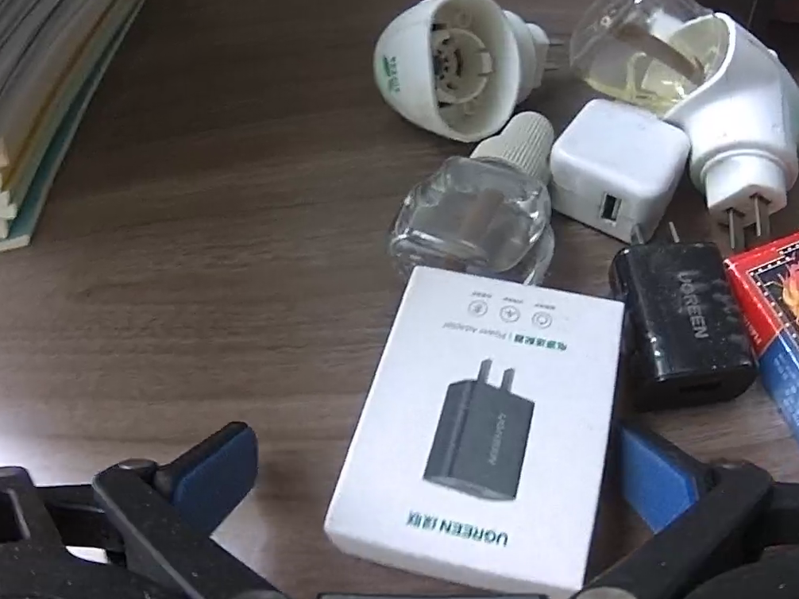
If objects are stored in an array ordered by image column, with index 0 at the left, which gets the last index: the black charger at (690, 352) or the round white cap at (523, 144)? the black charger
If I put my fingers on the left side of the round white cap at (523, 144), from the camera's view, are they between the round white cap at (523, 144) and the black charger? no
